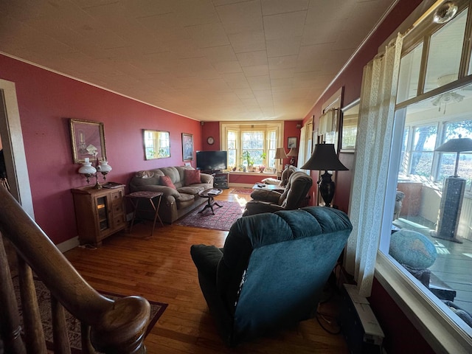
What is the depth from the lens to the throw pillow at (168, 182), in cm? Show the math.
Opposite edges: (160, 181), (175, 187)
Actual size across the view ≈ 34.5 cm
Size in pixels = √((175 − 160)² + (187 − 181)²) = 16 px
Focal length ≈ 190 px
Depth = focal length × actual size ÷ size in pixels = 190 × 34.5 ÷ 16 = 409.7 cm
